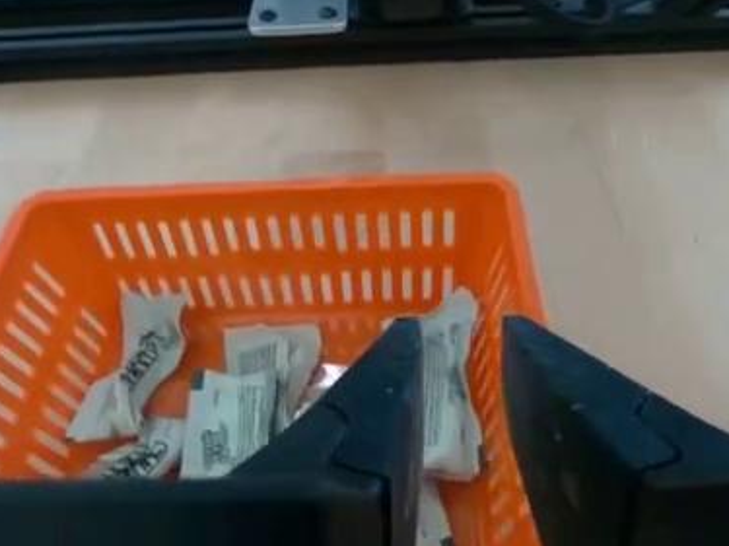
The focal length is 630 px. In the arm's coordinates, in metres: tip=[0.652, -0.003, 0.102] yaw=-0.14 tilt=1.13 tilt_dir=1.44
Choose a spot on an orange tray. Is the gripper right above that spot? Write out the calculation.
Orange tray: at (63, 290)
Going straight down, the gripper lands at: (444, 525)
Error right in the image ≈ -0.118 m
Error up in the image ≈ 0.061 m
Image right, in the arm's axes = (cos(yaw), sin(yaw)) = (cos(-0.14), sin(-0.14)) = (0.990, -0.140)
Image up, in the arm's axes = (-sin(yaw), cos(yaw)) = (0.140, 0.990)
Move = error right × image right + error up × image up = -0.118 × (0.990, -0.140) + 0.061 × (0.140, 0.990) = (-0.108, 0.077) m
Goal = tip + move = (0.652, -0.003) + (-0.108, 0.077) = (0.544, 0.074) m
Length of the move = √((-0.108)² + 0.077²) = 0.133 m
Lined up (within 0.02 m)? 0.133 ≥ 0.02, so no
